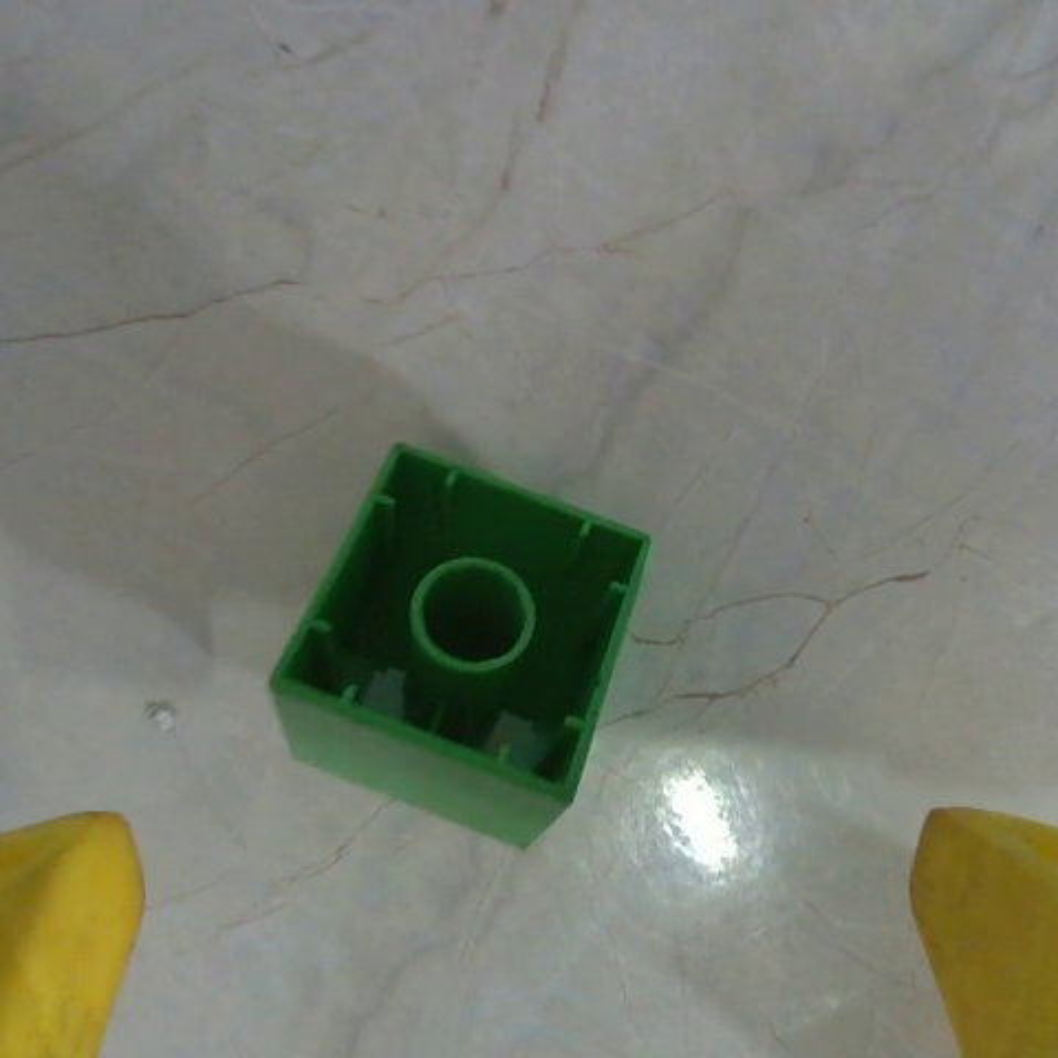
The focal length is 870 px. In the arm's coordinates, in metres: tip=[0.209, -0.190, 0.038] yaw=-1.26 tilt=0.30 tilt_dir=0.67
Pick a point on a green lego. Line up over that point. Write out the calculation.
Green lego: pixel (466, 640)
Spot straight below the gripper: (526, 843)
Error right in the image ≈ -0.008 m
Error up in the image ≈ 0.020 m
Image right, in the arm's axes = (cos(yaw), sin(yaw)) = (cos(-1.26), sin(-1.26)) = (0.306, -0.952)
Image up, in the arm's axes = (-sin(yaw), cos(yaw)) = (0.952, 0.306)
Move = error right × image right + error up × image up = -0.008 × (0.306, -0.952) + 0.020 × (0.952, 0.306) = (0.017, 0.014) m
Goal = tip + move = (0.209, -0.190) + (0.017, 0.014) = (0.226, -0.176) m
Distance to move = √(0.017² + 0.014²) = 0.022 m
Already lined up (within 0.02 m)? 0.022 ≥ 0.02, so no
